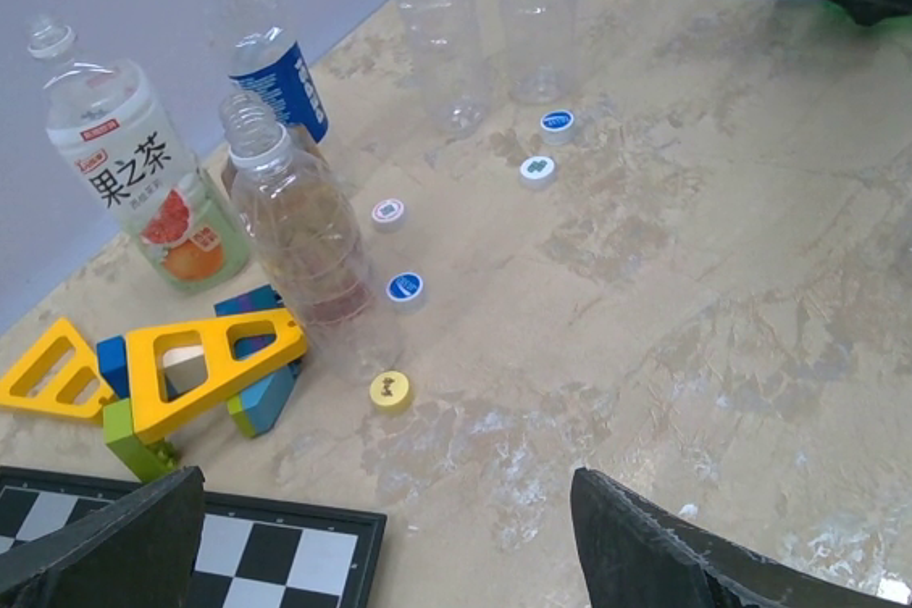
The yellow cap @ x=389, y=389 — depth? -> 44.0 cm
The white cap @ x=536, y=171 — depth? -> 53.2 cm
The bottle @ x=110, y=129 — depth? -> 43.1 cm
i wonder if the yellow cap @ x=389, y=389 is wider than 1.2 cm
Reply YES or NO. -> YES
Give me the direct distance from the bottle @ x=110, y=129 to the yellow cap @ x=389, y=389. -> 26.4 cm
